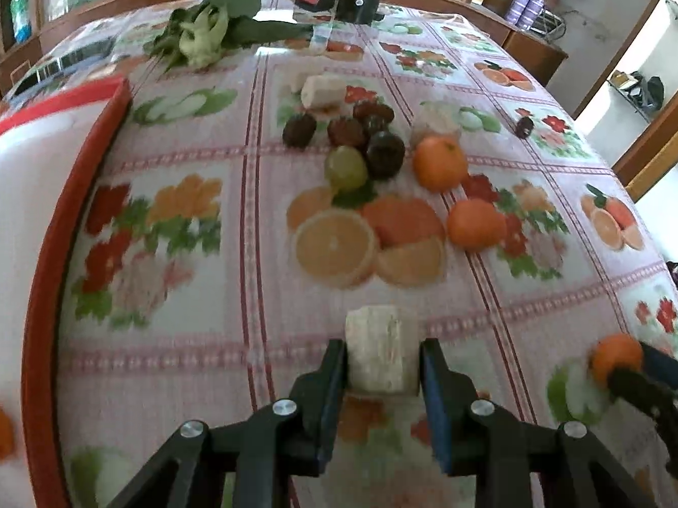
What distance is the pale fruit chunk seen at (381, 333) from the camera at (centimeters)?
10.9
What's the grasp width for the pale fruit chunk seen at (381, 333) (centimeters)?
2.6
